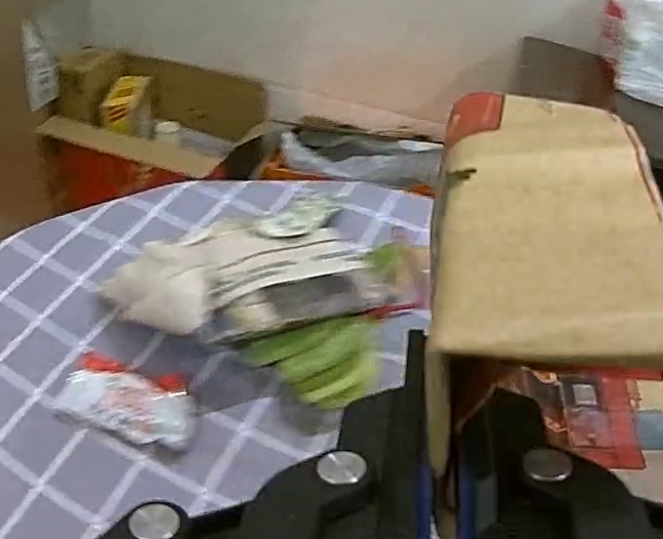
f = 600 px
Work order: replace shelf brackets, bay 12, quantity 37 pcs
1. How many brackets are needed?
The work order calls for 37 pcs.
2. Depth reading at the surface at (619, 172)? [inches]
~3.4 in.
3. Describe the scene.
A black gripper holds a brown cardboard item at the right, above a round table covered in a grey cloth with white lines. On the table are a red and white packet, a pale bag-like bundle and something green with ridges. Behind it, open cardboard boxes sit against a pale wall.
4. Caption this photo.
A gripper holds a piece of brown cardboard packaging over a round table with a checked grey cloth and assorted items on it.
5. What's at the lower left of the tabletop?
A shiny white and red packet
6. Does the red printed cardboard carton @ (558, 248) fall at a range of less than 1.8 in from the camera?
No.
